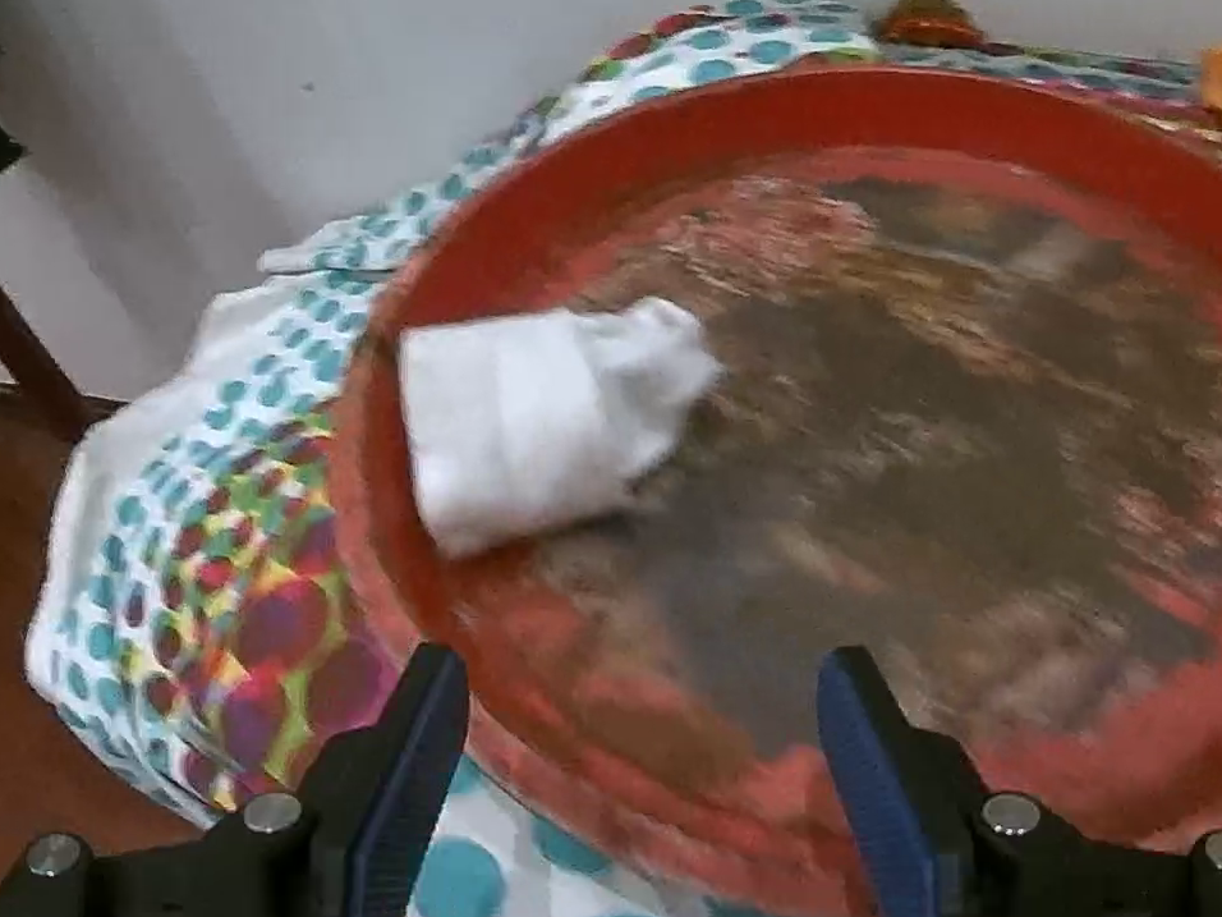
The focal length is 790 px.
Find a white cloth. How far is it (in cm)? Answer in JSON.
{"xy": [536, 422], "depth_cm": 18.9}
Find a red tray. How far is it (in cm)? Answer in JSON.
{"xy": [1053, 422], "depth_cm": 21.1}
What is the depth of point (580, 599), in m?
0.20
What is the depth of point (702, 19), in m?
0.42
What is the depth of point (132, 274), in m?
0.93
